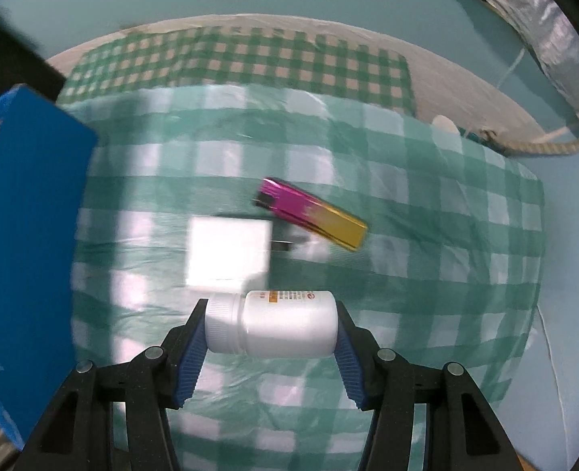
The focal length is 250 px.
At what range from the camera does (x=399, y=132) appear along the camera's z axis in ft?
0.610

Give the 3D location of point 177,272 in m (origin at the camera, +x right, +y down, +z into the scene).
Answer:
(-0.084, 0.028, 0.173)

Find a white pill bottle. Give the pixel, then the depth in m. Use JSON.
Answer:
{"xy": [277, 323], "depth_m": 0.104}

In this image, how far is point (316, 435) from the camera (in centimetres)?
16.9

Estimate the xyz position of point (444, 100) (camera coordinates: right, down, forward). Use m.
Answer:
(0.570, -0.486, 0.673)

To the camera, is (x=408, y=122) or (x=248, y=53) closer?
(x=408, y=122)

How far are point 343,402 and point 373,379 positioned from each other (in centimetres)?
14.1

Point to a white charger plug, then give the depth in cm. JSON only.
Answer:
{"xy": [228, 251], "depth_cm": 14.9}

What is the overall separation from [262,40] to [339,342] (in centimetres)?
73.2

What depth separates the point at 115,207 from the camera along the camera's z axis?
0.173 m

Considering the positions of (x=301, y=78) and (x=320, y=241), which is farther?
(x=301, y=78)

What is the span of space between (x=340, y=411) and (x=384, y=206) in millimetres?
176

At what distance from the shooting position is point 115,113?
176mm

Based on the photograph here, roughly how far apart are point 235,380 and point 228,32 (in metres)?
0.790

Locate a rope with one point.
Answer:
(542, 146)

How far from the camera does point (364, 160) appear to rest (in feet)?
0.602

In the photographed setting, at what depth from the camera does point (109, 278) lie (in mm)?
169

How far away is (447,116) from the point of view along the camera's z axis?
74.3 cm

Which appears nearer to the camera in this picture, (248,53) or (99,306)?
(99,306)

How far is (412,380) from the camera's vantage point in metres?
0.062

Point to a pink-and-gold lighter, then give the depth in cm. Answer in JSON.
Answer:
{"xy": [313, 213], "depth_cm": 16.9}
